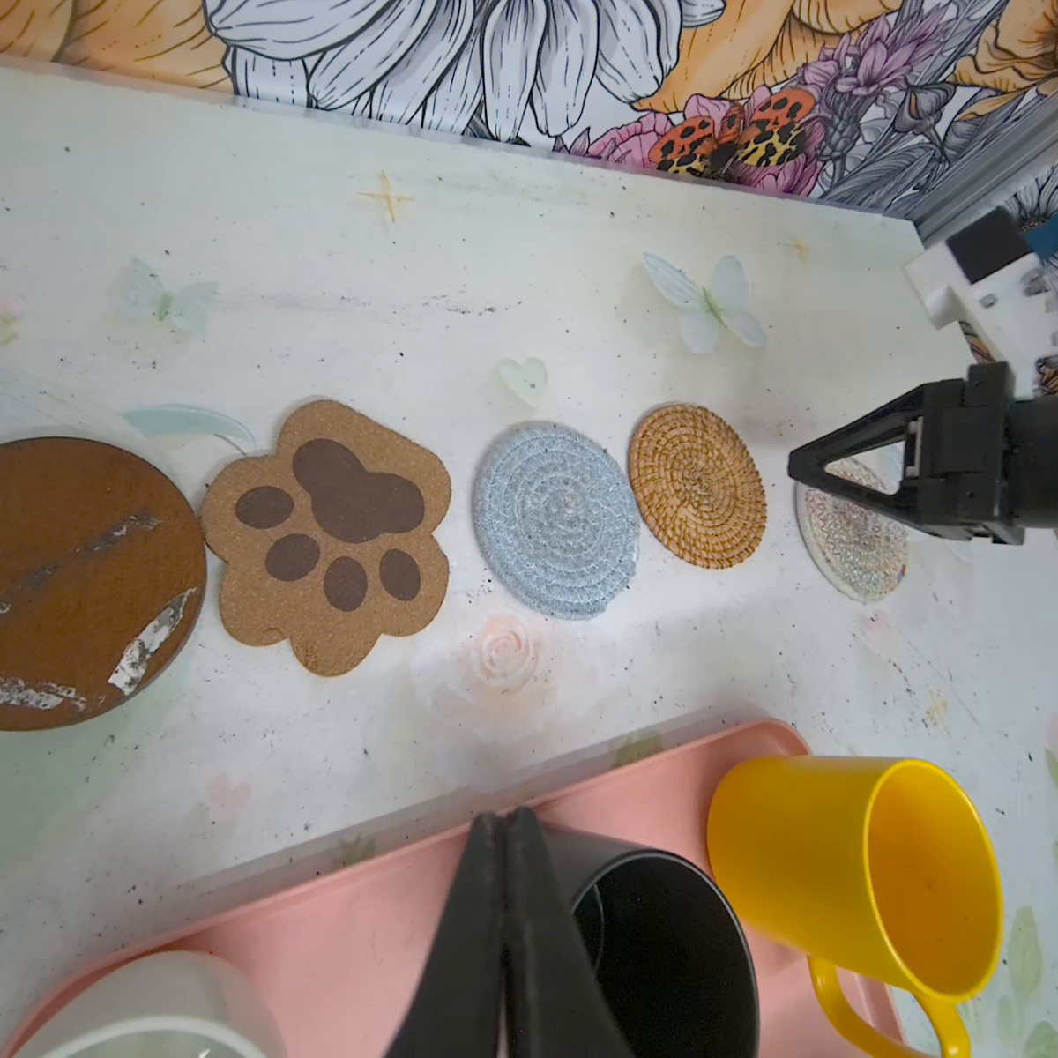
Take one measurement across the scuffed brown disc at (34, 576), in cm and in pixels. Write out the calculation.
True span ≈ 10.8 cm
Edges: (34, 439), (34, 728)
Span in pixels = 728 - 439 = 289 px
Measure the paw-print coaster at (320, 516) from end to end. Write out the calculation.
True span ≈ 11.8 cm
Edges: (214, 481), (441, 602)
Span in pixels = √((441 - 214)² + (602 - 481)²) = 257 px
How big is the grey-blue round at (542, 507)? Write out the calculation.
True span ≈ 10.7 cm
Edges: (486, 453), (625, 586)
Span in pixels = √((625 - 486)² + (586 - 453)²) = 192 px
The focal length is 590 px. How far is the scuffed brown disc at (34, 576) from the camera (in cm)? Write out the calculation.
Depth = focal length · true span / span in pixels = 590 · 10.8 / 289 = 22.0 cm
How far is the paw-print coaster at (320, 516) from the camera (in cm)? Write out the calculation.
Depth = focal length · true span / span in pixels = 590 · 11.8 / 257 = 27.1 cm
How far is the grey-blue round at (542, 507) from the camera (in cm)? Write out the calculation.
Depth = focal length · true span / span in pixels = 590 · 10.7 / 192 = 32.9 cm
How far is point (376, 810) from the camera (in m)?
0.261
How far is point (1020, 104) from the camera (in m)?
0.553
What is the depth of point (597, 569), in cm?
33.9
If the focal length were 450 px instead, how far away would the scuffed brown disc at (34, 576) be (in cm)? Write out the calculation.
Depth = focal length · true span / span in pixels = 450 · 10.8 / 289 = 16.8 cm
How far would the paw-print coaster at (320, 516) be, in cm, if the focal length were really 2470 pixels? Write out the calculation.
Depth = focal length · true span / span in pixels = 2470 · 11.8 / 257 = 113.4 cm
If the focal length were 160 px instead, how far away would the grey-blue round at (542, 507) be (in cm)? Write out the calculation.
Depth = focal length · true span / span in pixels = 160 · 10.7 / 192 = 8.9 cm
